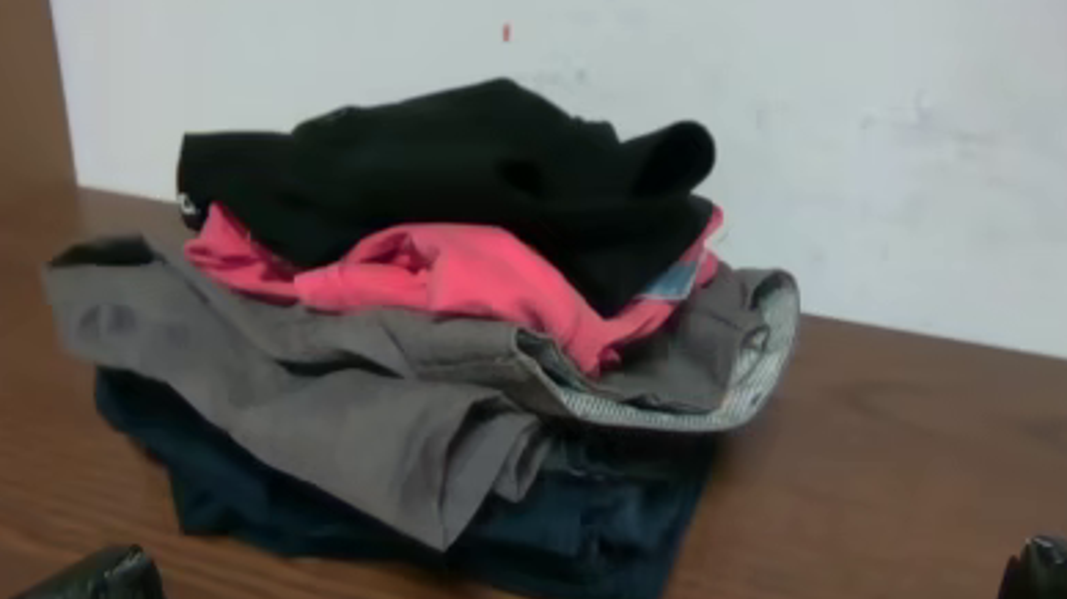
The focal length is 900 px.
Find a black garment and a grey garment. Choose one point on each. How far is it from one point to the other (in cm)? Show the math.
Black garment: at (474, 152), depth ≈ 36.4 cm
Grey garment: at (405, 446), depth ≈ 29.2 cm
Difference across the image ≈ 10.7 cm
Depth difference = 36.4 − 29.2 = 7.2 cm
Total distance = √(difference across the image² + depth difference²) = √(10.7² + 7.2²) = 12.9 cm
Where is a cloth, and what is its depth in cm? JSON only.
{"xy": [460, 270], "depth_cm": 30.6}
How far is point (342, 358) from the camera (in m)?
0.33
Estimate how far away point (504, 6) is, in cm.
59.9
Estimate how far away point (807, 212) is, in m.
0.61
